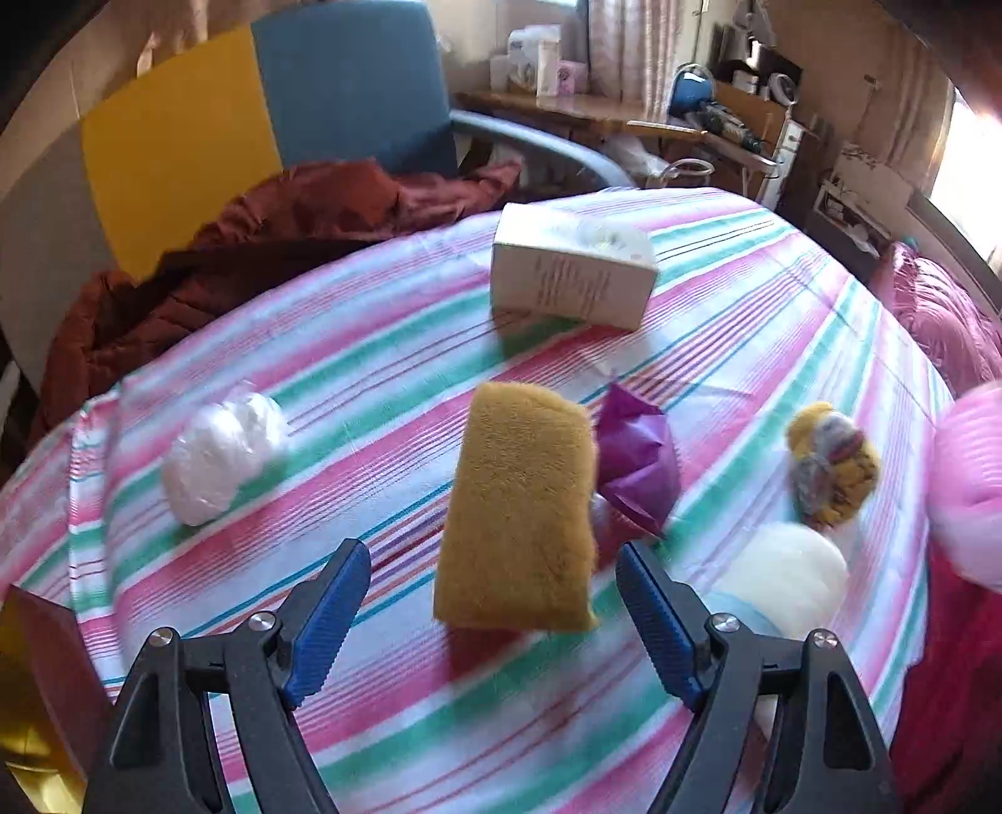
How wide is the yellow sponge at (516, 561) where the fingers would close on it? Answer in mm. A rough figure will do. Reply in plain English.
Around 42 millimeters, I'd say.
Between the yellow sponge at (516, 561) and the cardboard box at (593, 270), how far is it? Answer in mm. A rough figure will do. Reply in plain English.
167 millimeters
